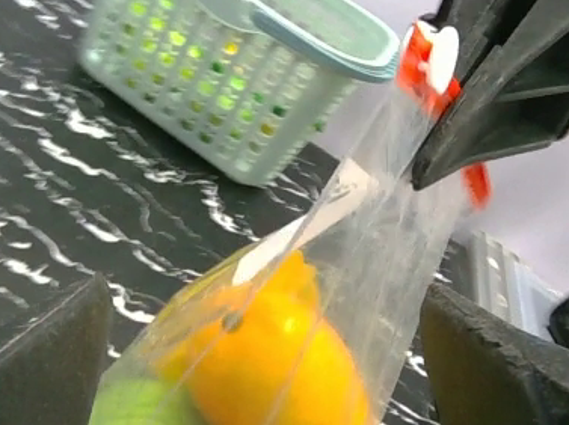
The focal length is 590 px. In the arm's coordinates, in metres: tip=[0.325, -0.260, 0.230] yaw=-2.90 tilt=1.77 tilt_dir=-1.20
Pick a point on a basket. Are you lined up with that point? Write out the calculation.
Basket: pixel (213, 35)
Spot straight below the gripper: below the picture
Offset right in the picture ≈ -0.010 m
Offset up in the picture ≈ 0.388 m
Picture right, in the arm's axes = (cos(yaw), sin(yaw)) = (cos(-2.90), sin(-2.90)) = (-0.971, -0.239)
Picture up, in the arm's axes = (-sin(yaw), cos(yaw)) = (0.239, -0.971)
Move = offset right · picture right + offset up · picture up = -0.010 · (-0.971, -0.239) + 0.388 · (0.239, -0.971) = (0.102, -0.374) m
New position = tip + move = (0.325, -0.260) + (0.102, -0.374) = (0.427, -0.634) m
Length of the move = √(0.102² + (-0.374)²) = 0.388 m
Lined up (within 0.02 m)? 0.388 ≥ 0.02, so no
